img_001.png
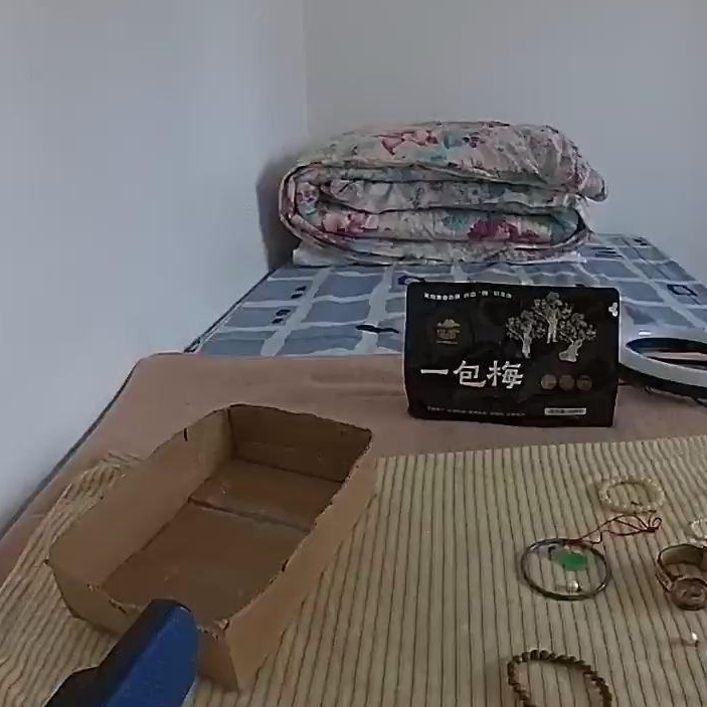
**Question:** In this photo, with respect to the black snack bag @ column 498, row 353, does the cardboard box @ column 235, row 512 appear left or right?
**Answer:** left

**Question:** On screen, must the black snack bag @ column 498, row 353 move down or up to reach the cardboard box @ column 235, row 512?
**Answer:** down

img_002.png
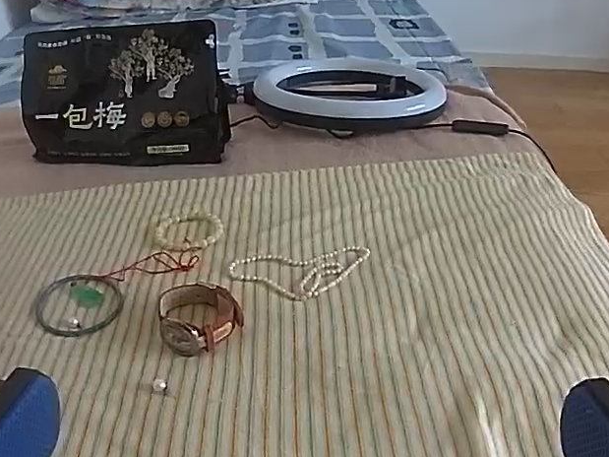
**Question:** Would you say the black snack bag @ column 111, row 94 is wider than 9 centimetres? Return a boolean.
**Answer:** true

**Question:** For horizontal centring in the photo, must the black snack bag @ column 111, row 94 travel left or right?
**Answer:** right

